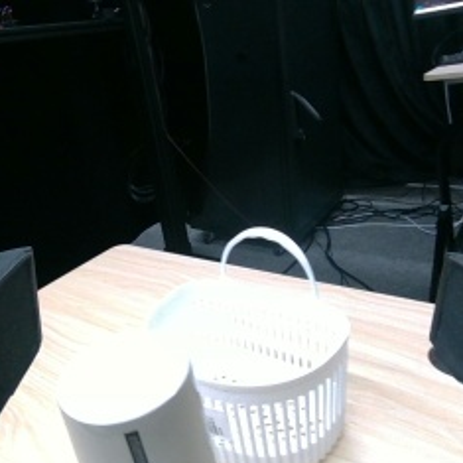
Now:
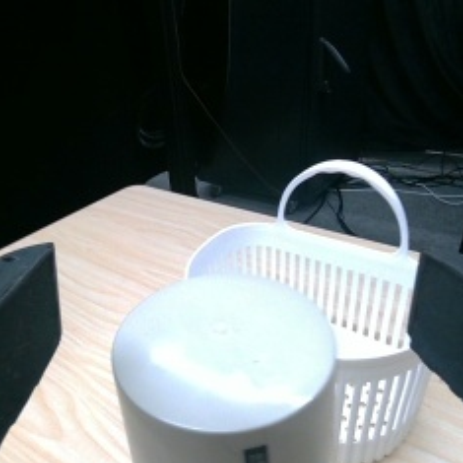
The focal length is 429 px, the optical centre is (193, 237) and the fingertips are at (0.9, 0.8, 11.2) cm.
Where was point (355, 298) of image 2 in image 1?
[280, 333]
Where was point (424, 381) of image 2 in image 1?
[338, 394]
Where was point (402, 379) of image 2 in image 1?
[317, 393]
